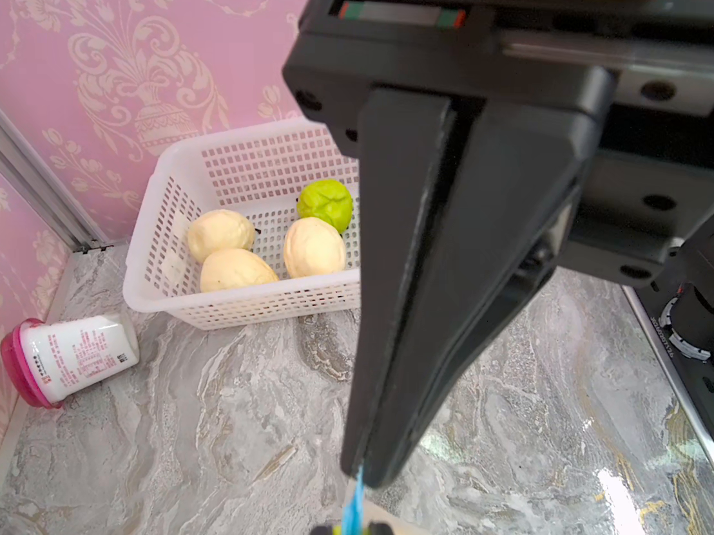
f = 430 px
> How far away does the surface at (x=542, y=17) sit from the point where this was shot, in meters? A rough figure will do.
about 0.09 meters
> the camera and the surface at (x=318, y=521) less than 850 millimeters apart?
yes
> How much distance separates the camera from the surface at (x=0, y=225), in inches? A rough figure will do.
about 22 inches
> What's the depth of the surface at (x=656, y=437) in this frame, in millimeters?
about 398 millimeters
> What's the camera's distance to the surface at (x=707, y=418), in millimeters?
about 397 millimeters
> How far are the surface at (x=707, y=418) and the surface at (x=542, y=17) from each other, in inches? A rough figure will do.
about 18 inches
